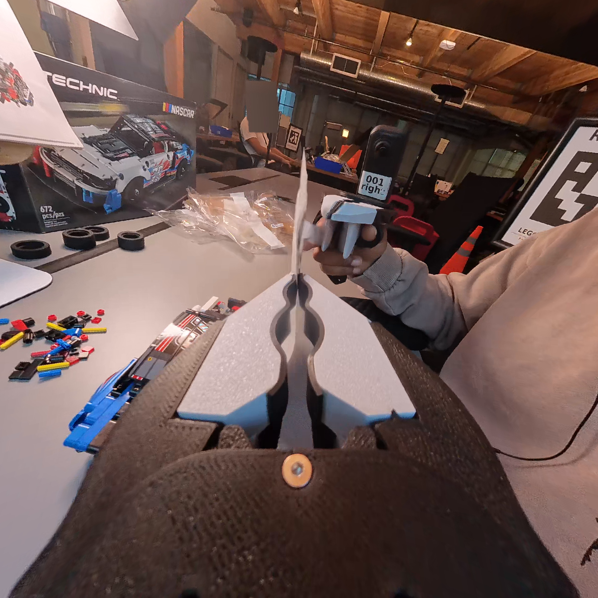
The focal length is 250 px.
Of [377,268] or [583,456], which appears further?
[377,268]

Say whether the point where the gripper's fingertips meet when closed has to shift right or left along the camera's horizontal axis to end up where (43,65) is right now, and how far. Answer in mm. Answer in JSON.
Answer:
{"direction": "left", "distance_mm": 382}

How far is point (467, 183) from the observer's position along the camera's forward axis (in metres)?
1.270

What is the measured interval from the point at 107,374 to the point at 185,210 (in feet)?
1.768

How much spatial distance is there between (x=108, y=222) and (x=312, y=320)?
2.087 ft

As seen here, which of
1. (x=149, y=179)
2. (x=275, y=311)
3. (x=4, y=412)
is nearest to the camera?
(x=275, y=311)

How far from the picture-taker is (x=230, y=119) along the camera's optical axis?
16.013ft

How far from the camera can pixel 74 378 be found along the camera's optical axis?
249mm

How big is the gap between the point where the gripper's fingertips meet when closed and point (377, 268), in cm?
24.9

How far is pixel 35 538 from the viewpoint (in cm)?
15.9

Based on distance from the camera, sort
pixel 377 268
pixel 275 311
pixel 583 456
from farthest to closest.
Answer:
pixel 377 268 > pixel 583 456 > pixel 275 311

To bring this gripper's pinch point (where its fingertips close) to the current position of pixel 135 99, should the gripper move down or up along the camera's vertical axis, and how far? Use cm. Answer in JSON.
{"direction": "up", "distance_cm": 38.4}

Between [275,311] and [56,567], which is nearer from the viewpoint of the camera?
[56,567]

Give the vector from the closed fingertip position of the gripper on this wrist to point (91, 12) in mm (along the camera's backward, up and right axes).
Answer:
(-265, 462, -346)

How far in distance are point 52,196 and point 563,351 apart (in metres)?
0.746

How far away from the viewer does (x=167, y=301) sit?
14.98 inches

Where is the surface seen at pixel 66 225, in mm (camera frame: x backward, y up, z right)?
(-478, 140, -442)

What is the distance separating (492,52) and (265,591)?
6881mm

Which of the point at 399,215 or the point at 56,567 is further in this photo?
the point at 399,215

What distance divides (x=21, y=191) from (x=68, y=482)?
477 mm

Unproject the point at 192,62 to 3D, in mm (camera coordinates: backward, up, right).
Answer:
(-4173, 3940, -1764)

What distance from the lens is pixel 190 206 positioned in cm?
60.6

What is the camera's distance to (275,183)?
1.322 metres

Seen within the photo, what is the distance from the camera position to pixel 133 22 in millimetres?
489

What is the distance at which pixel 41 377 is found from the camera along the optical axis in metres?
0.241

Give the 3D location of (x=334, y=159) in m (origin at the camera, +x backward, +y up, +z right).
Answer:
(-2.726, 1.515, 0.391)
